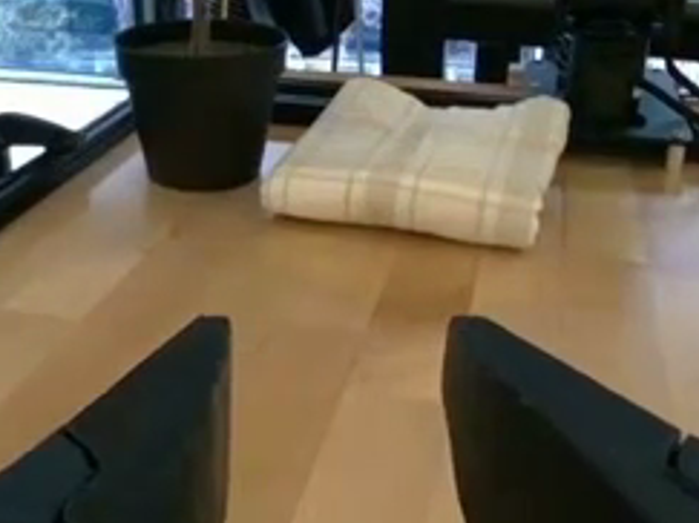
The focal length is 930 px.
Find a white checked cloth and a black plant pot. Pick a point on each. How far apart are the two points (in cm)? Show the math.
White checked cloth: pixel (412, 168), depth ≈ 57.0 cm
Black plant pot: pixel (202, 96), depth ≈ 60.8 cm
Offset in the image plane ≈ 13.9 cm
Depth offset = 60.8 − 57.0 = 3.8 cm
Straight-line distance = √(offset in the image plane² + depth offset²) = √(13.9² + 3.8²) = 14.4 cm
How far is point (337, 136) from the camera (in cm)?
61.9
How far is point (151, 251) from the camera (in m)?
0.554
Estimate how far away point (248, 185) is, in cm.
65.5
